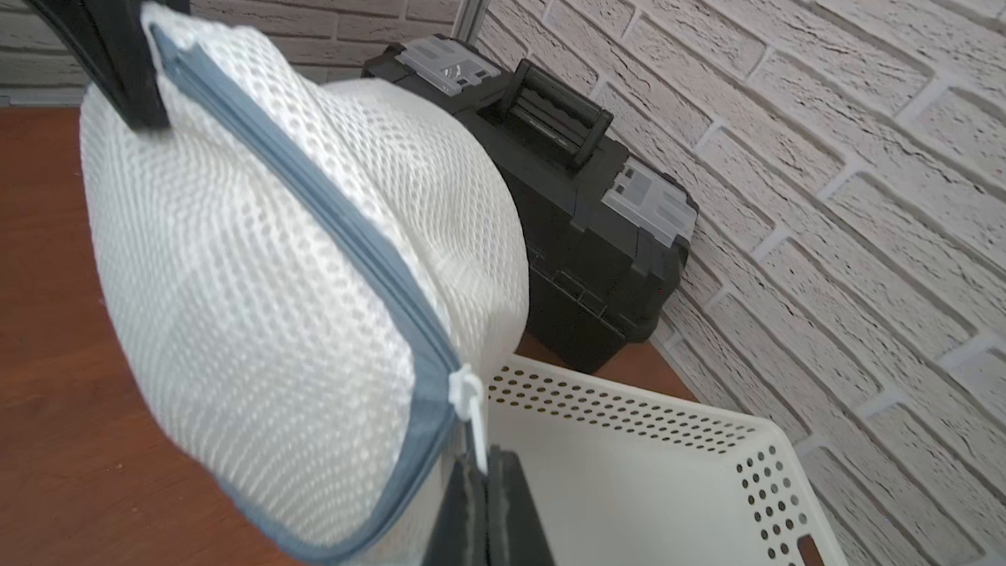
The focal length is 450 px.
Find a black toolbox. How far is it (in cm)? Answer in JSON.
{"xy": [608, 216], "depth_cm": 45.2}
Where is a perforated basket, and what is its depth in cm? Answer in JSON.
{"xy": [680, 510], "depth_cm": 44.9}
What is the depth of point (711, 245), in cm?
58.6
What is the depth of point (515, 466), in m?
0.086
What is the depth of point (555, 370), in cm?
41.9
